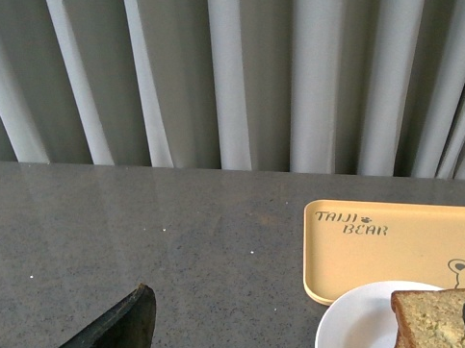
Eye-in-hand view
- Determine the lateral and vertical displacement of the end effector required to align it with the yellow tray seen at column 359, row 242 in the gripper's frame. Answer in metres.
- right 0.112 metres and down 0.225 metres
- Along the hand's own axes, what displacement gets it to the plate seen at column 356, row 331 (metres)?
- right 0.076 metres, down 0.219 metres and forward 0.197 metres
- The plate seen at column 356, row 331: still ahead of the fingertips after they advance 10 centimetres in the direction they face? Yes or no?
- yes
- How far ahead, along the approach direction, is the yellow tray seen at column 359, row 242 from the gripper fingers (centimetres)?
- 36.5 centimetres
